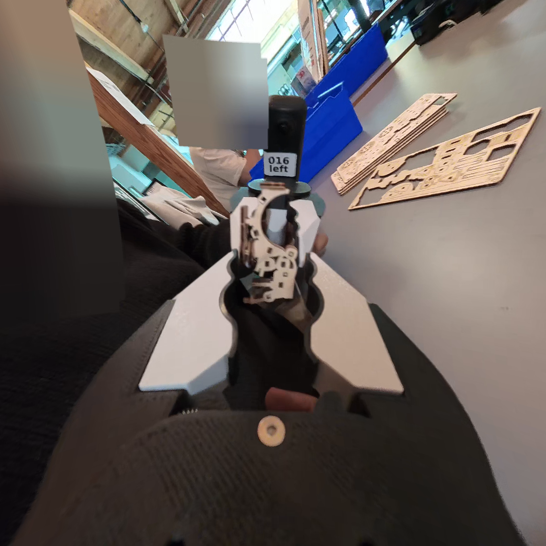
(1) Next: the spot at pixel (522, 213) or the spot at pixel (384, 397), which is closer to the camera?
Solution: Pretty sure it's the spot at pixel (384, 397).
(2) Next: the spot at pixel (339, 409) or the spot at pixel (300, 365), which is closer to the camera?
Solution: That would be the spot at pixel (339, 409).
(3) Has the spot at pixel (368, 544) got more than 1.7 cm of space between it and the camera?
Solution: Yes.
